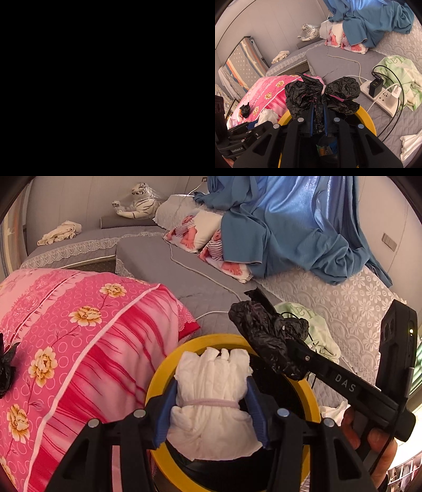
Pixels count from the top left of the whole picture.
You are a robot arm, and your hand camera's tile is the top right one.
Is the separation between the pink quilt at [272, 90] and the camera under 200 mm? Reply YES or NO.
NO
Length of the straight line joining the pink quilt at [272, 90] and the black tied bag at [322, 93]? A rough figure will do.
around 278 mm
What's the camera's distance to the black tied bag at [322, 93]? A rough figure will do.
around 124 mm
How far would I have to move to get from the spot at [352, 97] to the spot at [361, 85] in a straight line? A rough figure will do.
around 234 mm
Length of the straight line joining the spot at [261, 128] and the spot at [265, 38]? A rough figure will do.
around 2567 mm
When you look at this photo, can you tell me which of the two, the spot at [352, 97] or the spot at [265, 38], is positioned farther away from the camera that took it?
the spot at [265, 38]
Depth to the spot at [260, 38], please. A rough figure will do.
around 1591 mm
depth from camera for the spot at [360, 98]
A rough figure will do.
around 289 mm
